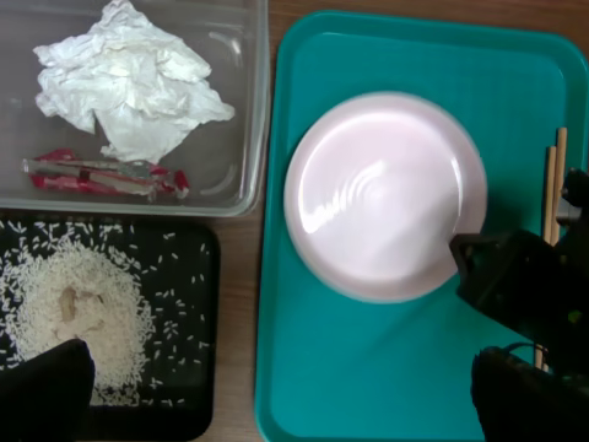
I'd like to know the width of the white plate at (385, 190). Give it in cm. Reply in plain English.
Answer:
Looks like 17.0 cm.
